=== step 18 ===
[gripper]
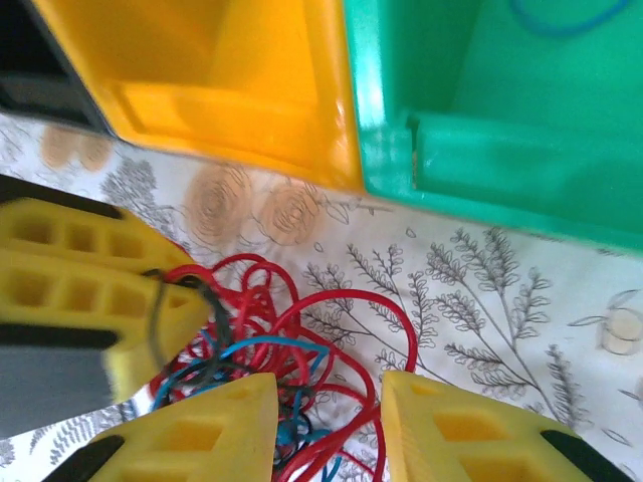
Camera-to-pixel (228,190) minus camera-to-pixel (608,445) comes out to seven centimetres.
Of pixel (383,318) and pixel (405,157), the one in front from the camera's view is pixel (405,157).
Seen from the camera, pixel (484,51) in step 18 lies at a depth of thirteen centimetres.
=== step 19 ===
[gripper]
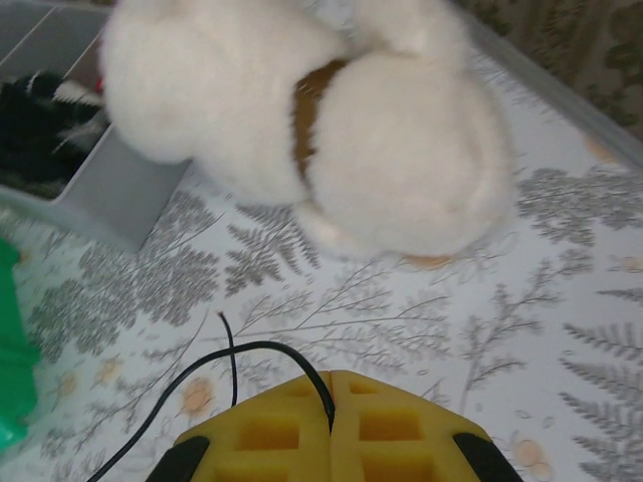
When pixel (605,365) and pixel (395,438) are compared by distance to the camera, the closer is pixel (395,438).
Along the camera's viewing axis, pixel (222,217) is twenty-nine centimetres out.
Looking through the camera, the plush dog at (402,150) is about seventeen centimetres away.
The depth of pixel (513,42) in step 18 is thirteen centimetres.
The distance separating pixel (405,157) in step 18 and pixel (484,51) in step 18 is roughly six centimetres.
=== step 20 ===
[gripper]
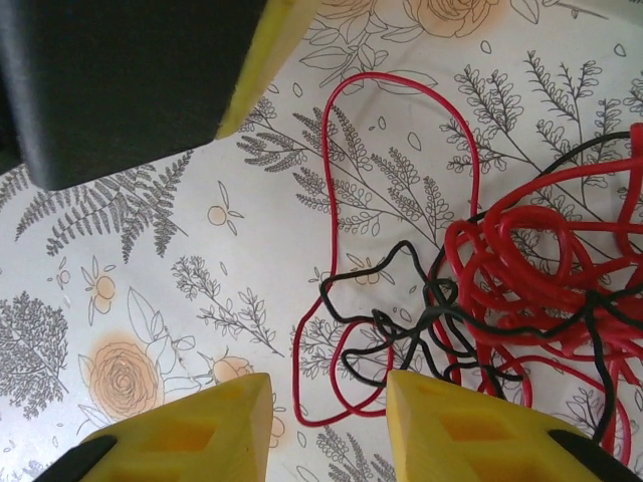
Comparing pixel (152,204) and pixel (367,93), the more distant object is pixel (152,204).
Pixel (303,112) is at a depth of fifteen centimetres.
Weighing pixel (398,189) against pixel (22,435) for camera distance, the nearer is pixel (398,189).
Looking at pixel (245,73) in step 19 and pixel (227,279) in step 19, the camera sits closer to pixel (245,73) in step 19.
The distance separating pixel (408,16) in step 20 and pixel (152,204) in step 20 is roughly twelve centimetres.
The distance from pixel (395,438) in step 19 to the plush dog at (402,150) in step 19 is thirteen centimetres.
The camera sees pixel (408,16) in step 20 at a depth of thirteen centimetres.
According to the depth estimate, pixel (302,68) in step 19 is twenty centimetres from the camera.
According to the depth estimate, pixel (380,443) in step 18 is thirteen centimetres from the camera.
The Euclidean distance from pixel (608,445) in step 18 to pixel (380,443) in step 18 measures seven centimetres.
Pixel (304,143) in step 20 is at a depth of fifteen centimetres.
